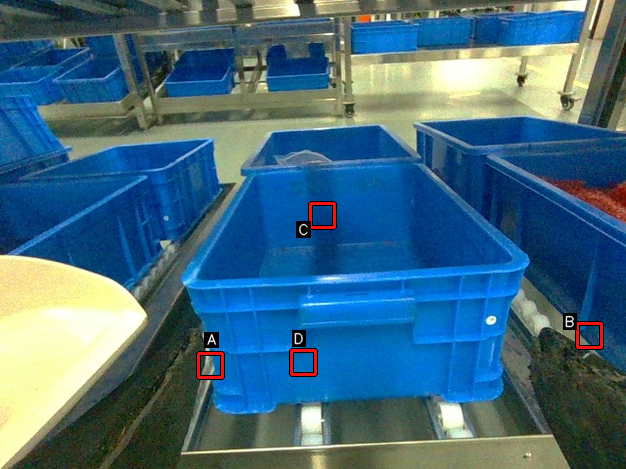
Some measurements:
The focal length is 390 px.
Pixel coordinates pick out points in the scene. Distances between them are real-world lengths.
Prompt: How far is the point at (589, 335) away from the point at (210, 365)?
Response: 19.1 inches

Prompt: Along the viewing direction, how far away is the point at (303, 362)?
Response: 15.3 inches

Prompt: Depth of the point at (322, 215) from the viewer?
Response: 30.3 inches

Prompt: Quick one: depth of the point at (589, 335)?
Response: 19.3 inches

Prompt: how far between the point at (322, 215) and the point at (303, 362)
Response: 16.5 inches

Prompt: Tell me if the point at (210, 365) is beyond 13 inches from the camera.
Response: yes

